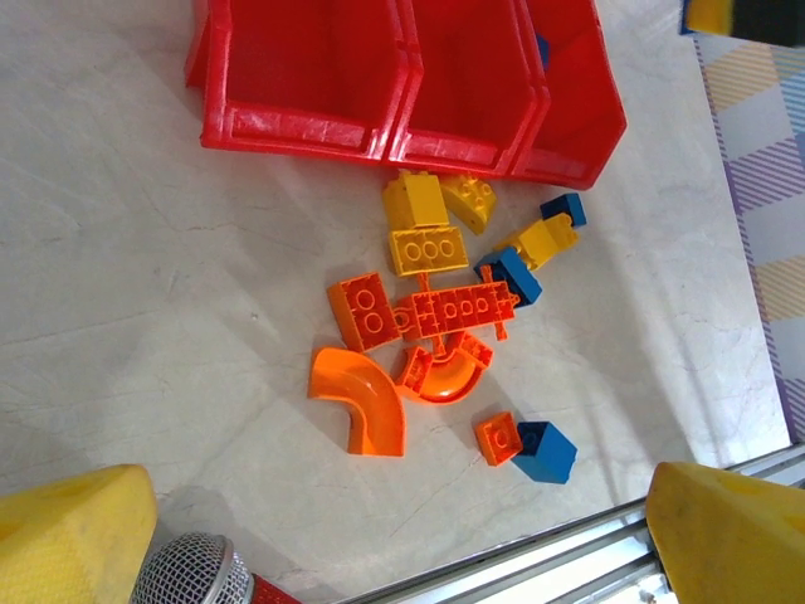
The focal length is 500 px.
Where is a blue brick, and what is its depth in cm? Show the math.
Pixel: (546, 458)
Endpoints: (542, 480), (549, 423)
Size in the image = √((549 − 542)² + (480 − 423)²) = 57 px
Physical size ≈ 4.6 cm
Depth = focal length × physical size ÷ size in the image = 500 × 4.6 ÷ 57 = 40.4 cm
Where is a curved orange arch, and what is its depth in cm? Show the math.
Pixel: (345, 376)
Endpoints: (322, 349), (398, 456)
Size in the image = √((398 − 322)² + (456 − 349)²) = 131 px
Physical size ≈ 8.5 cm
Depth = focal length × physical size ÷ size in the image = 500 × 8.5 ÷ 131 = 32.4 cm
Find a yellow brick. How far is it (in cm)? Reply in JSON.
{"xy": [420, 251], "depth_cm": 35.9}
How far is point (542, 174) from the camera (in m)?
0.437
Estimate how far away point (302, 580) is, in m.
0.286
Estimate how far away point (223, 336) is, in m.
0.291
